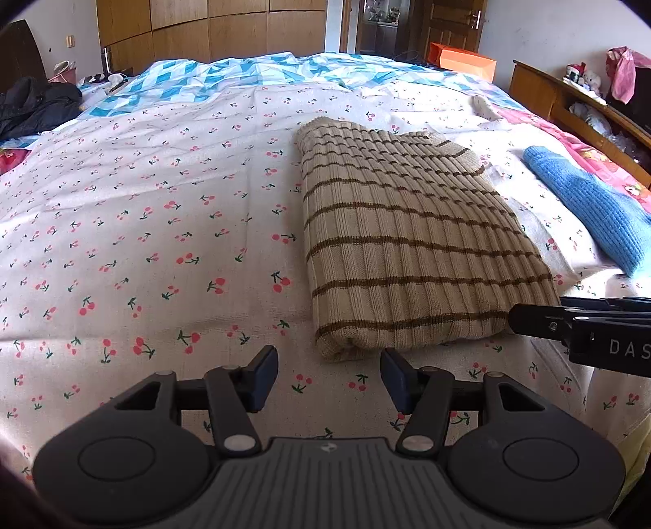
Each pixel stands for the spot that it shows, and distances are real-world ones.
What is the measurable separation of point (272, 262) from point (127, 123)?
0.518m

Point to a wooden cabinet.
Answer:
(570,97)

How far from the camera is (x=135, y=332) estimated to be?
0.576 feet

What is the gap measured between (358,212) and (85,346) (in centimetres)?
21.4

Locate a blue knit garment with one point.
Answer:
(590, 211)

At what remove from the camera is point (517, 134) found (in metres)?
0.408

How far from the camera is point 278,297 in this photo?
201 mm

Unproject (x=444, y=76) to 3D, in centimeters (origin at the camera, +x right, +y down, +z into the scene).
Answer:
(38.4, -68.0, 77.8)

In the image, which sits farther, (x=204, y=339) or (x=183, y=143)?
(x=183, y=143)

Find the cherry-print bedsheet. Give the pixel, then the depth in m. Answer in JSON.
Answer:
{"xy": [163, 243], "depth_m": 0.228}

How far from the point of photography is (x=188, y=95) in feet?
1.766

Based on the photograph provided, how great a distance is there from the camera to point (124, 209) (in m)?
0.262

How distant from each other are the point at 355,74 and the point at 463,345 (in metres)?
0.759

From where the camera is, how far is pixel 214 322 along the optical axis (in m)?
0.185

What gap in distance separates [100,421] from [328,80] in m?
0.806

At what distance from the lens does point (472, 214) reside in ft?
0.716

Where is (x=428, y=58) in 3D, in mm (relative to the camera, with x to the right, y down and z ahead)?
(465, -1035, 1063)

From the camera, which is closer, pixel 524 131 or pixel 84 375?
pixel 84 375

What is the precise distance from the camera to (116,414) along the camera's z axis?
0.059 meters

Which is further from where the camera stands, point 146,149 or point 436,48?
point 436,48
